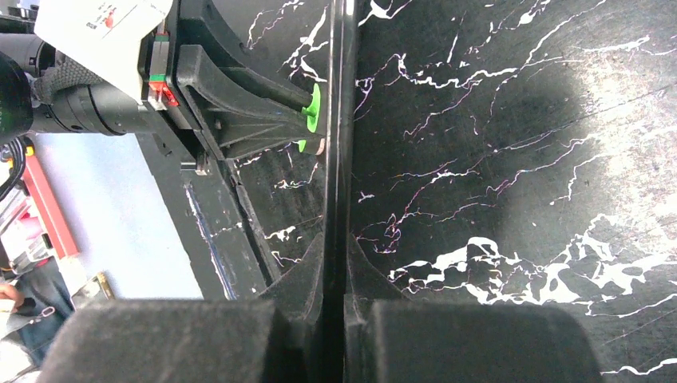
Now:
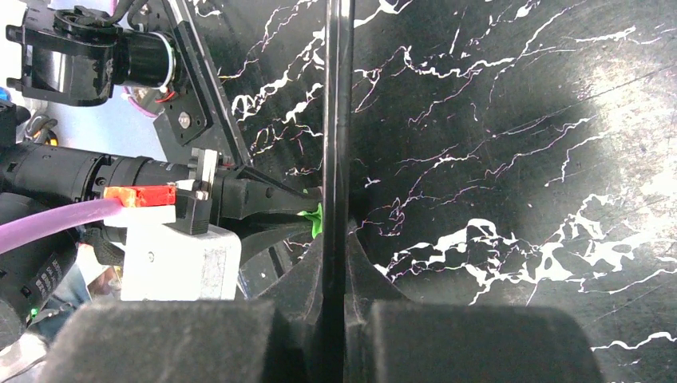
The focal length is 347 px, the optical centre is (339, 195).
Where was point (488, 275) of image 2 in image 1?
[490, 296]
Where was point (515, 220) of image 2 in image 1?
[518, 239]
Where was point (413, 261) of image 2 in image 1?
[411, 279]
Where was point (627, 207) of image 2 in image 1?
[639, 228]
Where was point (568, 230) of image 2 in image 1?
[574, 251]
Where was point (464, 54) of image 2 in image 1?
[462, 63]
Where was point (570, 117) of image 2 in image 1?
[577, 132]
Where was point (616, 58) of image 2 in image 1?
[628, 70]
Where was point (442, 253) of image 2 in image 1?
[441, 272]
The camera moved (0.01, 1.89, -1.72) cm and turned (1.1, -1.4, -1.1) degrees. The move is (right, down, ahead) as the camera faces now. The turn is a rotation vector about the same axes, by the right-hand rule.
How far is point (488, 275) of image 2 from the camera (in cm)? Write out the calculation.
Match in image 1: (490, 296)
Lens distortion: small
With the camera's turn undone = (490, 296) rotated by (-1.1, 1.4, 1.1) degrees = (499, 307)
Shift in y = 307 − 275 = 32 px
Pixels from centre = 307 − 195 = 112 px
Depth = (focal length × move down − pixels from centre × move ahead) ÷ shift = (347 × 1.89 − 112 × (-1.72)) ÷ 32 = (655.83 − (-192.64)) ÷ 32 = 848.47 ÷ 32 = 26.5 cm
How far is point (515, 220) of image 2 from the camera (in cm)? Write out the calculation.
Match in image 1: (518, 239)
Lens distortion: small
With the camera's turn undone = (518, 239) rotated by (-1.1, 1.4, 1.1) degrees = (528, 250)
Shift in y = 250 − 220 = 30 px
Pixels from centre = 250 − 195 = 55 px
Depth = (focal length × move down − pixels from centre × move ahead) ÷ shift = (347 × 1.89 − 55 × (-1.72)) ÷ 30 = (655.83 − (-94.6)) ÷ 30 = 750.43 ÷ 30 = 25.0 cm
